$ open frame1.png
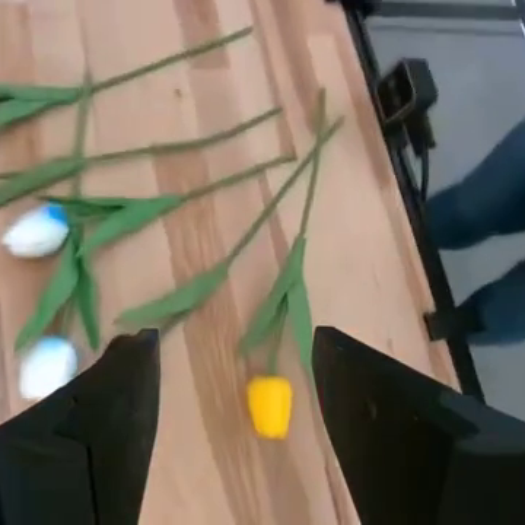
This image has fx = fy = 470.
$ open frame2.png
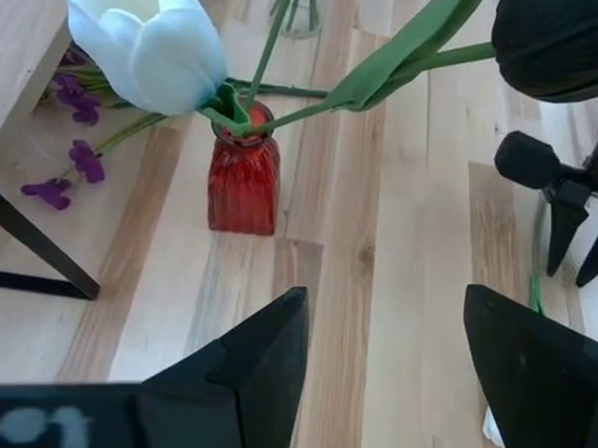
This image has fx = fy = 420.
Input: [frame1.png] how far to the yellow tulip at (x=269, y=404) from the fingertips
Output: 24.5cm
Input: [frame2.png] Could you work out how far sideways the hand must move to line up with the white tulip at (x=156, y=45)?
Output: Left by 6.1cm
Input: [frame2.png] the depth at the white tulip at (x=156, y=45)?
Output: 10.8cm
